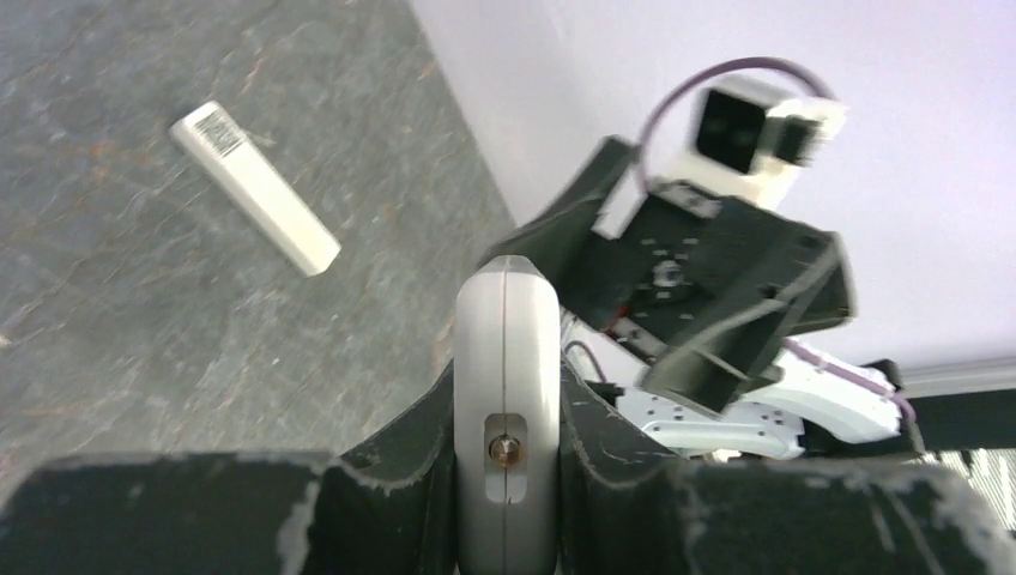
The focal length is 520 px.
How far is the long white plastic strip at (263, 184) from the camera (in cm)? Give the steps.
True span ≈ 4.0 cm
Edge pixels: (240, 206), (277, 171)
Span in pixels = sqrt((277 - 240)^2 + (206 - 171)^2) = 51 px
Distance from the camera = focal length * true span / span in pixels = 520 * 4.0 / 51 = 40.8 cm
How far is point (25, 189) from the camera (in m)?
0.290
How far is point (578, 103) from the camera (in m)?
0.722
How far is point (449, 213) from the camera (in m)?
0.656
